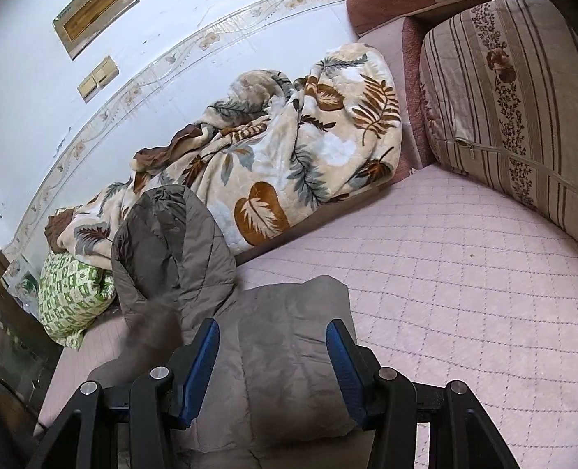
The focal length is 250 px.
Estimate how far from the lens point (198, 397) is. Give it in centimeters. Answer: 6.8 centimeters
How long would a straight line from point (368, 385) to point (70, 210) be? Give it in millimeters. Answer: 1006 millimeters
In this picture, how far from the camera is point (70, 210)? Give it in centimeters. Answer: 65.4 centimeters
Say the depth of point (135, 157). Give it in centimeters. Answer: 59.7 centimeters
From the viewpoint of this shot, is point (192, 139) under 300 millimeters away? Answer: No
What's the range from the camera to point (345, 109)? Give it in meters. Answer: 0.505 meters
